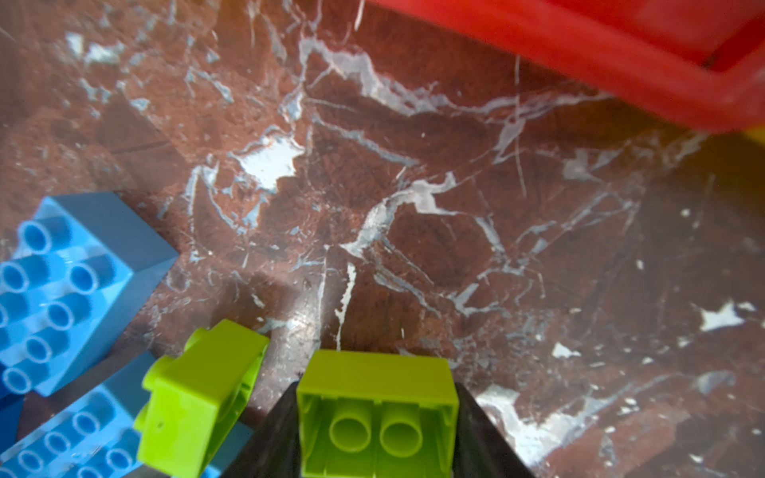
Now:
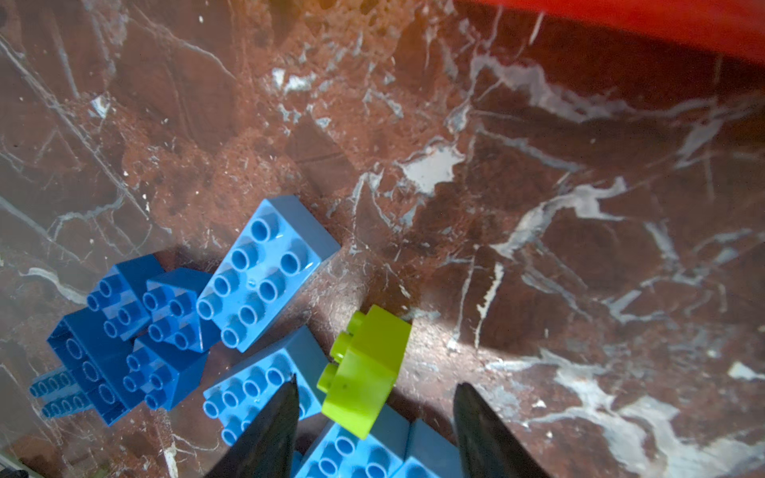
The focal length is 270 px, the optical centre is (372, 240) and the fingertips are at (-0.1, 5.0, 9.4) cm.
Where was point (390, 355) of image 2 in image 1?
[213, 381]
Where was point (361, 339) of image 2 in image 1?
[177, 365]
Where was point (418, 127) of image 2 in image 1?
[251, 114]
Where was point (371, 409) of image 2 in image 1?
[195, 448]
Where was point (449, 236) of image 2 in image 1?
[298, 237]
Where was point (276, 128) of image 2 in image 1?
[80, 108]
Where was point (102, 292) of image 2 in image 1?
out of view
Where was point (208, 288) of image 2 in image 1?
out of view
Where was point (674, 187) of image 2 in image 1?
[495, 181]
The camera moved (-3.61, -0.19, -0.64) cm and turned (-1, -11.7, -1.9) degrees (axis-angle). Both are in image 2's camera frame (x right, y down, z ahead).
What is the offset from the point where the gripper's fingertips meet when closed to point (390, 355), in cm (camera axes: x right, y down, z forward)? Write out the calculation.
In image 1: (213, 381)
Lens distortion: small
With the camera's turn undone = (213, 381) rotated by (1, 11.7, 1.9) degrees = (277, 359)
Disparity in x = 277 - 390 = -113 px
Pixels from centre = 277 - 372 = -95 px
Depth = (focal length * move right - pixels from centre * move ahead) / disparity = (270 * (-3.61) - (-95) * (-0.64)) / (-113) = (-974.7 - 60.8) / (-113) = -1035.5 / (-113) = 9.2 cm
Right of the camera: about 0.6 cm
Down from the camera: about 3.7 cm
Offset = (right, down, depth) - fingertips = (0.6, 3.7, 9.2) - (-0.1, 5.0, 9.4) = (0.7, -1.3, -0.2) cm
Between the fingers? maybe
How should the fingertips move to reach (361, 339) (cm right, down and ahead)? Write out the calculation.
In image 1: (177, 365)
Lens distortion: small
With the camera's turn undone = (177, 365) rotated by (1, 11.7, 1.9) degrees = (249, 341)
Disparity in x = 249 - 361 = -112 px
Pixels from centre = 249 - 372 = -123 px
Depth = (focal length * move right - pixels from centre * move ahead) / disparity = (270 * (-3.61) - (-123) * (-0.64)) / (-112) = (-974.7 - 78.72) / (-112) = -1053.42 / (-112) = 9.4 cm
Right of the camera: about -0.4 cm
Down from the camera: about 3.2 cm
Offset = (right, down, depth) - fingertips = (-0.4, 3.2, 9.4) - (-0.1, 5.0, 9.4) = (-0.3, -1.8, 0.0) cm
Between the fingers? maybe
